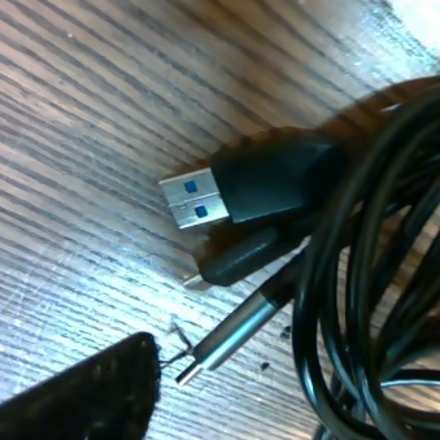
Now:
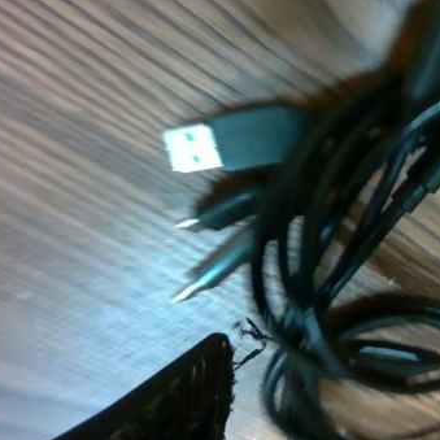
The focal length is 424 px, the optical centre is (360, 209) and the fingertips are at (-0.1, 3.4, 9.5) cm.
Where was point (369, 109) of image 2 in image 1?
[428, 122]
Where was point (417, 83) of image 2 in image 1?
out of view
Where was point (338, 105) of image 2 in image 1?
[400, 115]
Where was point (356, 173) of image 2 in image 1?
[426, 194]
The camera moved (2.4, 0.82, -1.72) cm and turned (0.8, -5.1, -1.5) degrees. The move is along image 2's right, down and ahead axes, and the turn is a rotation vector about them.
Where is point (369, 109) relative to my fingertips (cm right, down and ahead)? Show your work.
Same point in image 1: (428, 122)
Lens distortion: small
Without the rotation = (428, 122) rotated by (-0.8, 5.1, 1.5) degrees = (469, 129)
Parallax in x = 469 - 369 = 100 px
Pixels from centre = 469 - 360 = 109 px
Depth = (focal length * move right - pixels from centre * move ahead) / parallax = (424 * 2.4 - 109 * (-1.72)) / 100 = (1017.6 - (-187.48)) / 100 = 1205.08 / 100 = 12.1 cm
Right of the camera = (x - centre x) * depth / focal length = (369 - 360) * 12.1 / 424 = 0.3 cm
Down from the camera = (y - centre y) * depth / focal length = (109 - 209) * 12.1 / 424 = -2.9 cm
From the fingertips = (right, down, depth) - fingertips = (0.3, -2.9, 12.1) - (-0.1, 3.4, 9.5) = (0.4, -6.3, 2.6) cm
Would closing now pinch that exact spot? no
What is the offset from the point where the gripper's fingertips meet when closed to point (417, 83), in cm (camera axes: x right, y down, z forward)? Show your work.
Same point in image 1: out of view, so can't triangulate
Estimated depth ~ 10.4 cm
Right of the camera = (x - centre x) * depth / focal length = (417 - 360) * 10.4 / 424 = 1.4 cm
Down from the camera = (y - centre y) * depth / focal length = (83 - 209) * 10.4 / 424 = -3.1 cm
From the fingertips = (right, down, depth) - fingertips = (1.4, -3.1, 10.4) - (-0.1, 3.4, 9.5) = (1.5, -6.5, 0.9) cm
Would closing now pinch that exact spot? no
